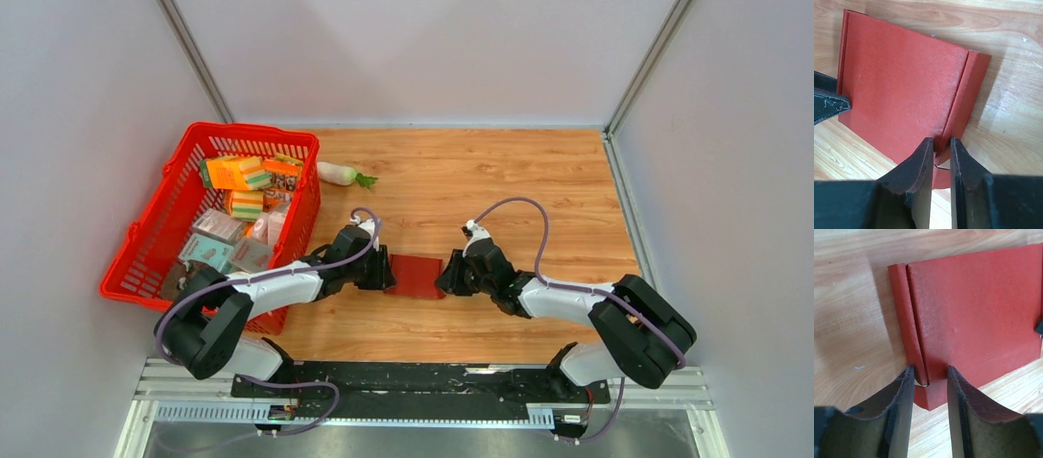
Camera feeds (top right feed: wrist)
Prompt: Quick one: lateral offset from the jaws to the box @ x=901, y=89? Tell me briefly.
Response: From here, 2.4 cm left.

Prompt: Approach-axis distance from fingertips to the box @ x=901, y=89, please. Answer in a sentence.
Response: The box @ x=901, y=89 is 3.6 cm ahead.

